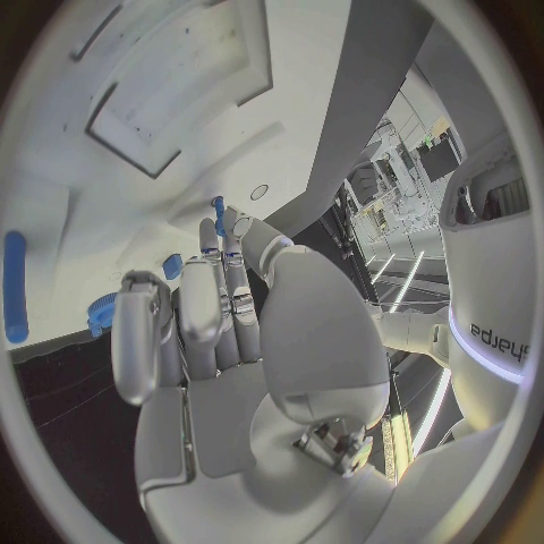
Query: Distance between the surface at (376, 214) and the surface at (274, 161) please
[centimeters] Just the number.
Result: 421.9
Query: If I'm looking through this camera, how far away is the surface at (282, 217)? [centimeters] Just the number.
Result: 32.4
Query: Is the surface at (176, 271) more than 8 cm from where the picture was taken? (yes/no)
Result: yes
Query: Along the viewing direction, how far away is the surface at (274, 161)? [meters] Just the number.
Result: 0.134
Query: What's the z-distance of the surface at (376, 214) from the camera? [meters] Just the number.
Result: 3.161
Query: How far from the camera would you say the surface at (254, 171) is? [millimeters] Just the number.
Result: 129
